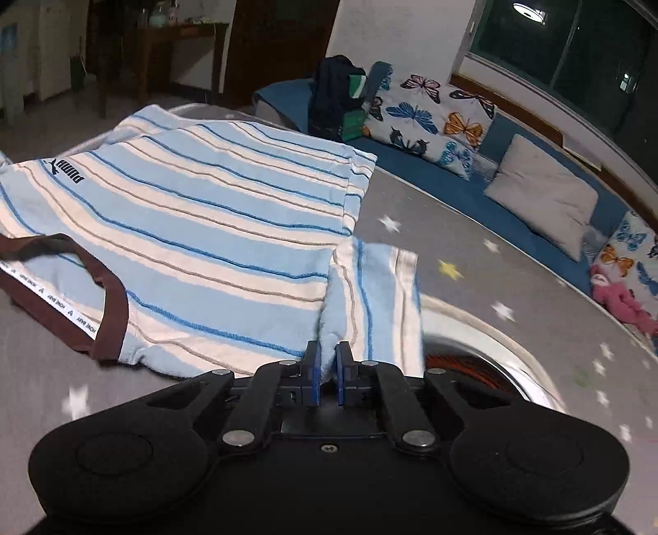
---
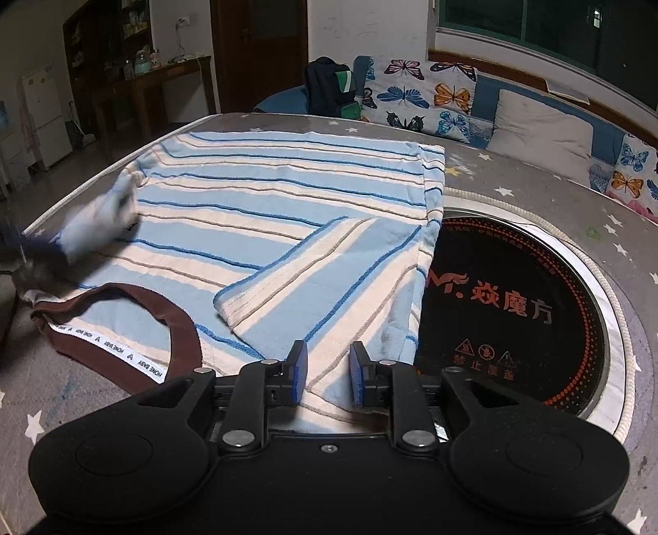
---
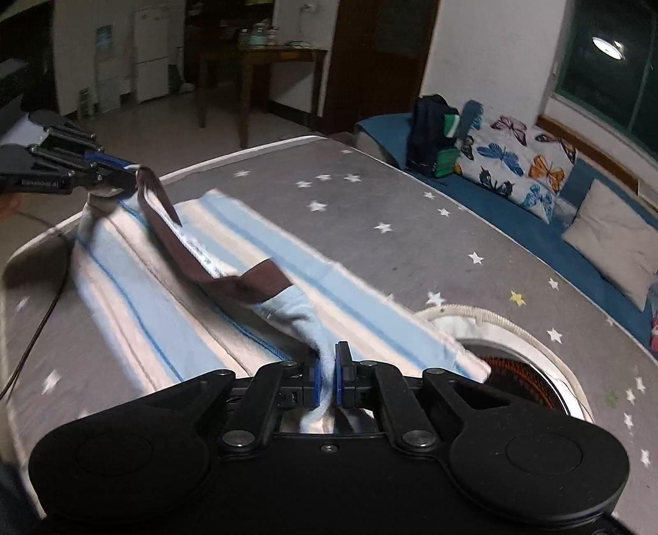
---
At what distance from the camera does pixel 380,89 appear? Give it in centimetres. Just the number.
219.1
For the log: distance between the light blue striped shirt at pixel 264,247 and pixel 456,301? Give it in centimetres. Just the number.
23.2
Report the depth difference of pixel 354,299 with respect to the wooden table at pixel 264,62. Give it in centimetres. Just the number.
-146.5
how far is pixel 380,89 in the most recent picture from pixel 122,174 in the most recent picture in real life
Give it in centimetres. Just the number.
253.2
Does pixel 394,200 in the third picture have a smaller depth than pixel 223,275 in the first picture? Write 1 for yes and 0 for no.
0
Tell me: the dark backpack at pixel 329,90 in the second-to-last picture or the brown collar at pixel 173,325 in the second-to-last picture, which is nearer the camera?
brown collar
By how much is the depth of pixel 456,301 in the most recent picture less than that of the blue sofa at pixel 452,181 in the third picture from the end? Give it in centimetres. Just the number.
96.3
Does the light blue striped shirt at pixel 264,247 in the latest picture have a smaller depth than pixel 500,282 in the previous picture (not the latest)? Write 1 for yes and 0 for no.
0
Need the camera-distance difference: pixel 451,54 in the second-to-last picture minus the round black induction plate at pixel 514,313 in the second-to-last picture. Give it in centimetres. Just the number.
127.7
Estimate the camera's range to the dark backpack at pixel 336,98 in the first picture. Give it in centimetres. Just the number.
110.6
